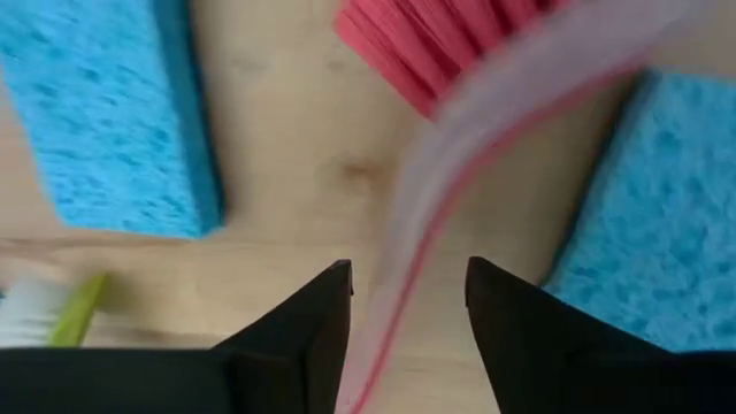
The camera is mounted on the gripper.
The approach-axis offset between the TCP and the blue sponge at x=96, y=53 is 0.017 m.
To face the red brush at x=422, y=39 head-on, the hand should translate 0.000 m right and 0.062 m up.
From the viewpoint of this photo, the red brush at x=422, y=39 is 0.076 m away.
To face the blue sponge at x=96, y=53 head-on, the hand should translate 0.088 m left and 0.061 m up.
